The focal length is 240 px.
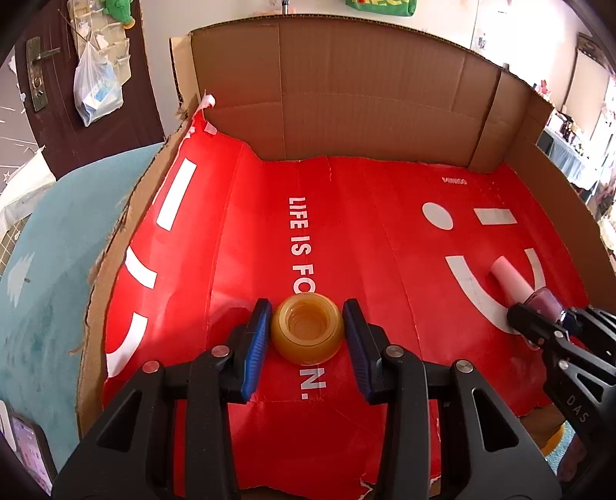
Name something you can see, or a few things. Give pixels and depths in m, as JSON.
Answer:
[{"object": "box", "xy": [369, 104], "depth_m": 0.175}, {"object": "amber jar", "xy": [307, 332], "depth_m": 0.104}]

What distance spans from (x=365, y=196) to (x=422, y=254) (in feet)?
0.217

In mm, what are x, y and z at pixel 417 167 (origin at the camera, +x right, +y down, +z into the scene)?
(117, -82, 221)

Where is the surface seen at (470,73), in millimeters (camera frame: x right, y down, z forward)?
(153, -161, 136)

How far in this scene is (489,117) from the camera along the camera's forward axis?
16.9 cm

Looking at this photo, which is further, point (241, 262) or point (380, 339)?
point (241, 262)

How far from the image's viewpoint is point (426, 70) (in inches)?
5.63

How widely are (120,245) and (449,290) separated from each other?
187 millimetres

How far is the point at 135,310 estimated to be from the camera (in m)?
0.085

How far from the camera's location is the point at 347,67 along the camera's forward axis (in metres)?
0.148

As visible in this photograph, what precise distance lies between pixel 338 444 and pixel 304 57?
0.249 meters

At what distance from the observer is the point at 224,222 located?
5.61 inches

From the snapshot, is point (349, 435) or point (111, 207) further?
point (111, 207)

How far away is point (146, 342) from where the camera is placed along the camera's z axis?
8.4cm

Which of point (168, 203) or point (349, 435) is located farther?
point (168, 203)

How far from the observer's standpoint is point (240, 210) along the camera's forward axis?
0.519 feet

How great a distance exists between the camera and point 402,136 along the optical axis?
201 mm

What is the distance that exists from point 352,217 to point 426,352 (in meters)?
0.107
